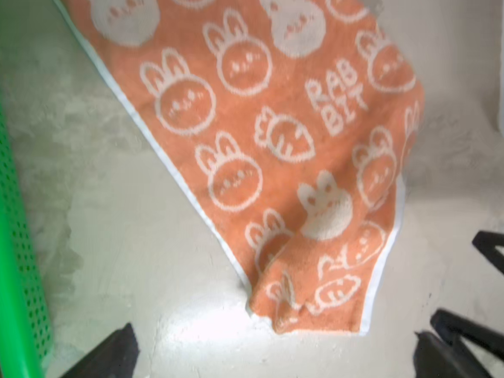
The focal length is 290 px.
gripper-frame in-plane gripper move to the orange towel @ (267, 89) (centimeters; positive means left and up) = [0.2, 4.4]
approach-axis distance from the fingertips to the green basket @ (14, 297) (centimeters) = 4.4
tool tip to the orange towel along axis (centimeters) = 20.7
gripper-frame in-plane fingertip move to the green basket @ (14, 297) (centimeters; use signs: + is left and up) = [12.8, -2.3]
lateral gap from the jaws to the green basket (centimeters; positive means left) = 12.8
